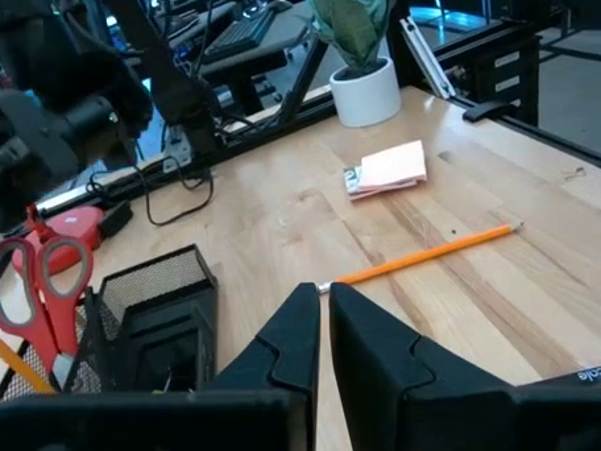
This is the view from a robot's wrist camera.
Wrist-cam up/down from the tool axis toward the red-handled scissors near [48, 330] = Down
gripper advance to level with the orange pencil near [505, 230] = 24.3 centimetres
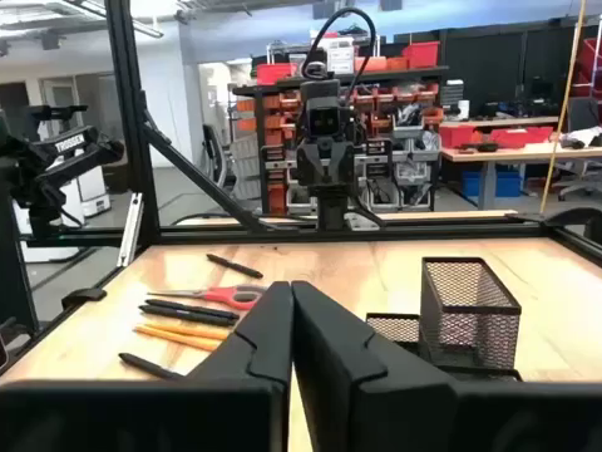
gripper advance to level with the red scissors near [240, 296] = 38.0 centimetres
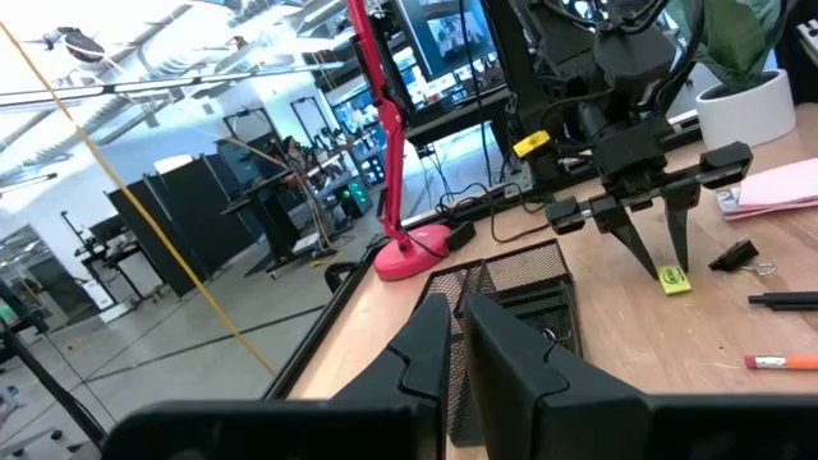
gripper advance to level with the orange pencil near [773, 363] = 11.7 centimetres
